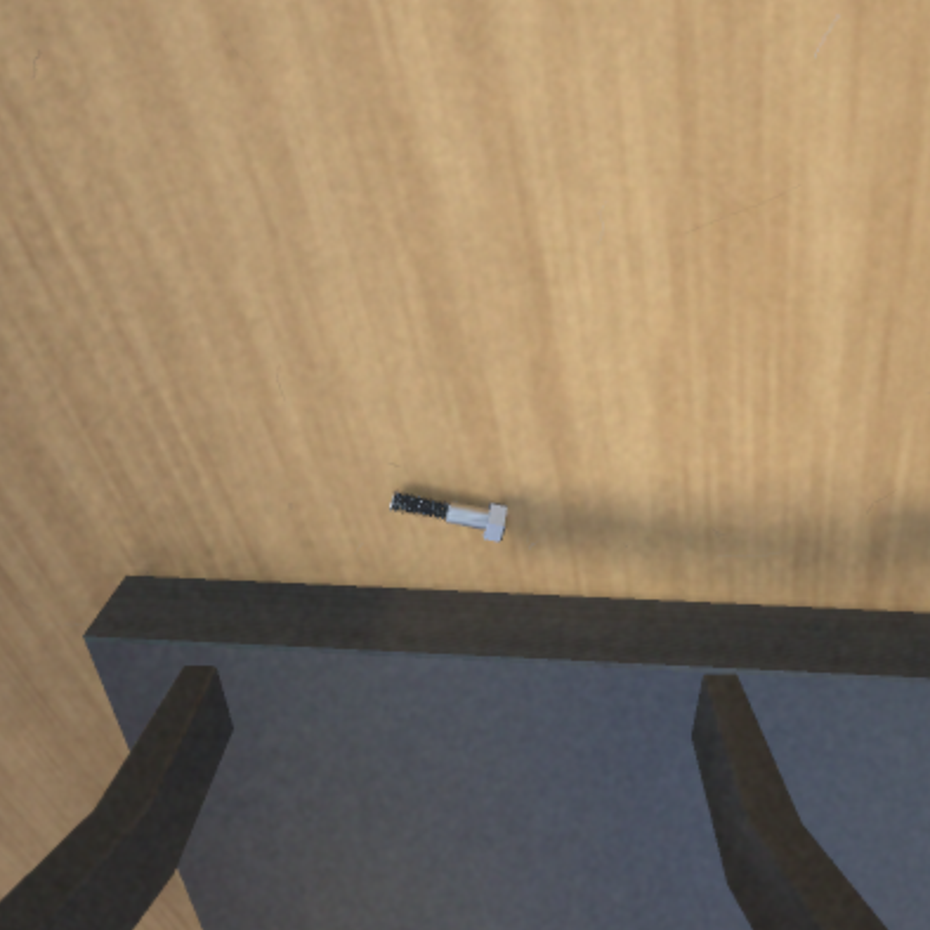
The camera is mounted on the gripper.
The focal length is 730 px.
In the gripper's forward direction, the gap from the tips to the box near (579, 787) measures 3.4 cm.
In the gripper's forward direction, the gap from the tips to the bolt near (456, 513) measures 4.9 cm.
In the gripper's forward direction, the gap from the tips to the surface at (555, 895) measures 3.6 cm.
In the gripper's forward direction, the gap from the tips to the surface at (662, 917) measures 3.5 cm.
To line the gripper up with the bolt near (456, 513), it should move 0.4 cm left and 0.2 cm up.
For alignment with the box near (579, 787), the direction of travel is right.
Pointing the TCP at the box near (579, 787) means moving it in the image down.
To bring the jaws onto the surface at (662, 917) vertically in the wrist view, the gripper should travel 13.1 cm down.
